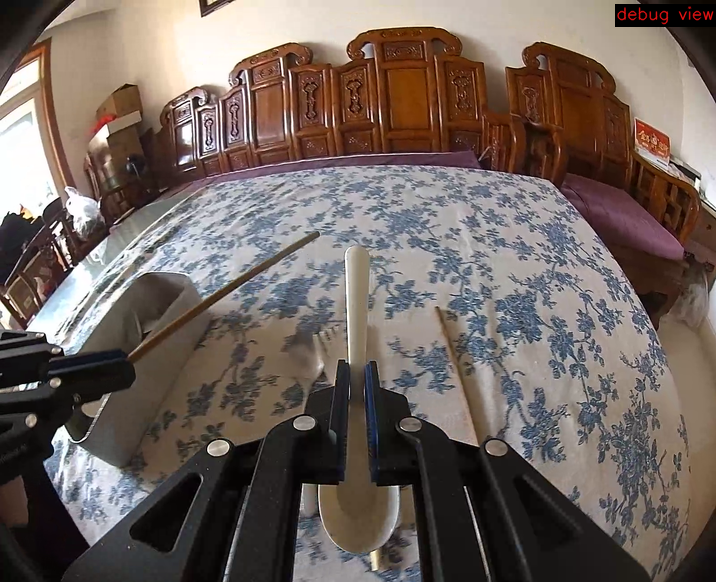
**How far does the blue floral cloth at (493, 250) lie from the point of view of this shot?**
0.303 metres.

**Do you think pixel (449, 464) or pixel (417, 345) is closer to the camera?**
Pixel (449, 464).

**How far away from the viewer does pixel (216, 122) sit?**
1.234 metres.

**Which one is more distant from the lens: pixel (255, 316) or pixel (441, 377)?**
Pixel (255, 316).

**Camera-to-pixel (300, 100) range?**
1.080 metres.

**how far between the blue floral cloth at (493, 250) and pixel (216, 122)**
1.702 metres.

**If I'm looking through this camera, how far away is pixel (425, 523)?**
0.046 metres.

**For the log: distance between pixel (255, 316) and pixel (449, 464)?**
0.246 metres.

